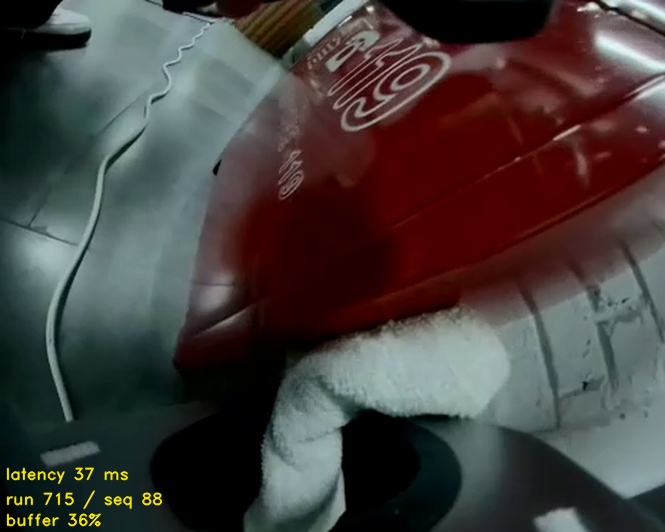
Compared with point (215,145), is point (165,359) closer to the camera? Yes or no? yes
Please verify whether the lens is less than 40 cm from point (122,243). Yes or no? yes
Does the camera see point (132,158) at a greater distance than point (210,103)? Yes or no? no
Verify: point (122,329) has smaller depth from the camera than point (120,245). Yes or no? yes
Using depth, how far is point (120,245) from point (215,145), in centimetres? about 24.1 cm
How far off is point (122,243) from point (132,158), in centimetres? about 12.4 cm
